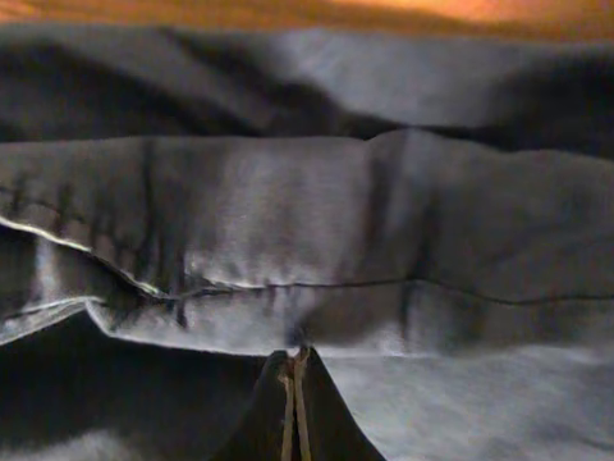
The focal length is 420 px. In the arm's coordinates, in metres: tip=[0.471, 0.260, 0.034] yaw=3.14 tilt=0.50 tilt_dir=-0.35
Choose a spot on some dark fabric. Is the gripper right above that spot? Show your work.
Dark fabric: pixel (409, 204)
Going straight down, the gripper lands at: (317, 349)
Offset right in the image ≈ 0.016 m
Offset up in the image ≈ 0.036 m
Image right, in the arm's axes = (cos(yaw), sin(yaw)) = (cos(3.14), sin(3.14)) = (-1.000, 0.002)
Image up, in the arm's axes = (-sin(yaw), cos(yaw)) = (-0.002, -1.000)
Move = offset right × image right + offset up × image up = 0.016 × (-1.000, 0.002) + 0.036 × (-0.002, -1.000) = (-0.016, -0.036) m
Goal = tip + move = (0.471, 0.260) + (-0.016, -0.036) = (0.455, 0.224) m
Length of the move = √((-0.016)² + (-0.036)²) = 0.039 m
Lined up (within 0.02 m)? 0.039 ≥ 0.02, so no
